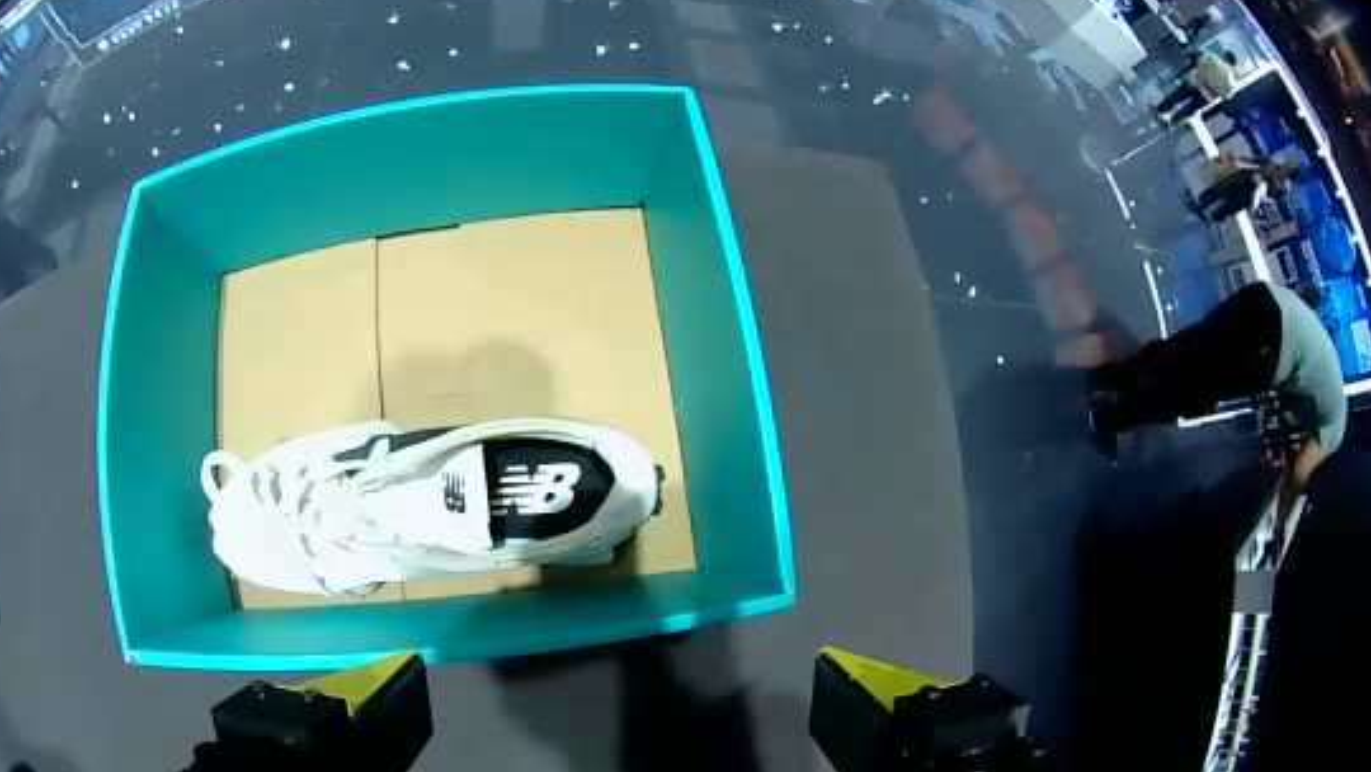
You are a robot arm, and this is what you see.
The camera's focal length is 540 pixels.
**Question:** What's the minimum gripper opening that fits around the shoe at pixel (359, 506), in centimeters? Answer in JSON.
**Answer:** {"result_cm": 7.5}

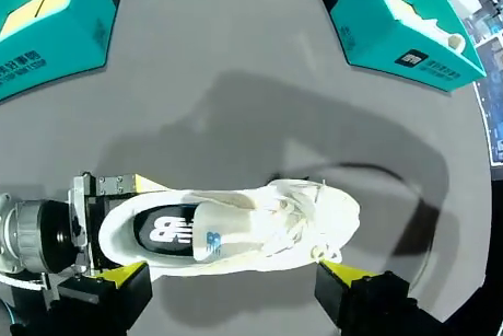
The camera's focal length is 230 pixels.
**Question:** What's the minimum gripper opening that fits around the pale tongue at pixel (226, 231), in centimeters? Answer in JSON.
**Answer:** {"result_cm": 4.4}

